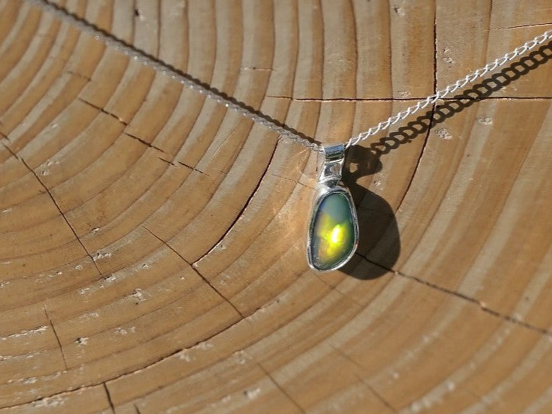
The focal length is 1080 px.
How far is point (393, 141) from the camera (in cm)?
16.3
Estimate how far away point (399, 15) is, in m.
0.16
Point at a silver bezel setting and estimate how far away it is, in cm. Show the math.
Position in the image: (322, 193)
Opposite edges: (327, 271), (334, 145)
Apparent span = √((334 − 327)² + (271 − 145)²) = 126 px
Real span ≈ 1.9 cm
Distance = focal length × real span / apparent span = 1080 × 1.9 / 126 = 16.3 cm
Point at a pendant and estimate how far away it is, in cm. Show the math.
Position in the image: (331, 217)
Opposite edges: (330, 269), (334, 145)
Apparent span = √((334 − 330)² + (269 − 145)²) = 124 px
Real span ≈ 1.8 cm
Distance = focal length × real span / apparent span = 1080 × 1.8 / 124 = 15.7 cm
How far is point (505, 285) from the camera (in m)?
0.15
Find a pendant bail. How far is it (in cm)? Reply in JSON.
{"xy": [332, 164], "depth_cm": 16.3}
